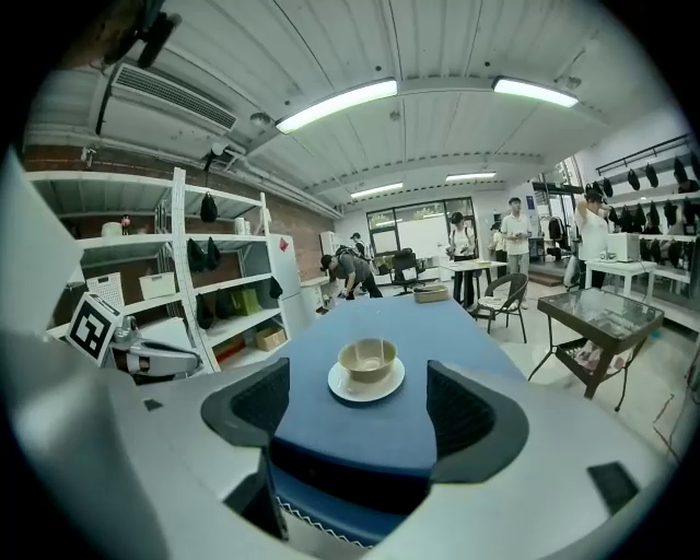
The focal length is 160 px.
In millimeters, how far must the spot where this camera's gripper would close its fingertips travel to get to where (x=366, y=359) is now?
271

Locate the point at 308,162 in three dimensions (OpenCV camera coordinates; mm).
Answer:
(-786, -2150, 2552)

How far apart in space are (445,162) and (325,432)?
162.62 inches

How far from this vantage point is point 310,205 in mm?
3608

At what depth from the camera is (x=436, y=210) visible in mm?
4530

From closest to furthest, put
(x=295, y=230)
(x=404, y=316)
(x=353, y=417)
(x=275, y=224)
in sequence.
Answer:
(x=353, y=417) → (x=404, y=316) → (x=275, y=224) → (x=295, y=230)

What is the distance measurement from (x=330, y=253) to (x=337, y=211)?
133.7cm

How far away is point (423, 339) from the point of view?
0.424 m

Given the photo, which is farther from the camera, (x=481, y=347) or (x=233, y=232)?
(x=233, y=232)

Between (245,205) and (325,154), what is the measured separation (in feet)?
5.670

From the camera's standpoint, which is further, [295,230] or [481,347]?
[295,230]

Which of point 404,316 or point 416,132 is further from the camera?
point 416,132

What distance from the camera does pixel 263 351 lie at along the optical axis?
167.1 cm

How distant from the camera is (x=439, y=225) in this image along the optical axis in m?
4.617

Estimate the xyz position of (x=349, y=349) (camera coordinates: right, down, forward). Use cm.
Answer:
(-0.7, 14.9, 34.7)

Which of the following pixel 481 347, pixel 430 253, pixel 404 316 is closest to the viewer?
pixel 481 347

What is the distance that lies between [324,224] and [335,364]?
4.807m

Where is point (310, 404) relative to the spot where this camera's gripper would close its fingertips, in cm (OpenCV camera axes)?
(-7.3, 17.6, 15.6)

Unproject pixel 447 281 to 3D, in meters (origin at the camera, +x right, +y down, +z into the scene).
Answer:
(2.730, 0.000, 4.365)

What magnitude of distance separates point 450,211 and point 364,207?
2666 mm

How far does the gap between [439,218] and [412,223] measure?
2.755 feet

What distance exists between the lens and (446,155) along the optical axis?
262.2cm

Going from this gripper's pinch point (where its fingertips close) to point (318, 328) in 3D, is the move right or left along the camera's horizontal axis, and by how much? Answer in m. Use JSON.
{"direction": "left", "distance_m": 0.126}

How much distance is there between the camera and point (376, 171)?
3090 mm

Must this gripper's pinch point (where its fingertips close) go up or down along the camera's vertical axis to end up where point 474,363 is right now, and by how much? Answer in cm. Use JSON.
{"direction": "down", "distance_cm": 11.8}

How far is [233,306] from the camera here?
5.719 feet

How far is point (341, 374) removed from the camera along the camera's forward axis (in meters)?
0.328
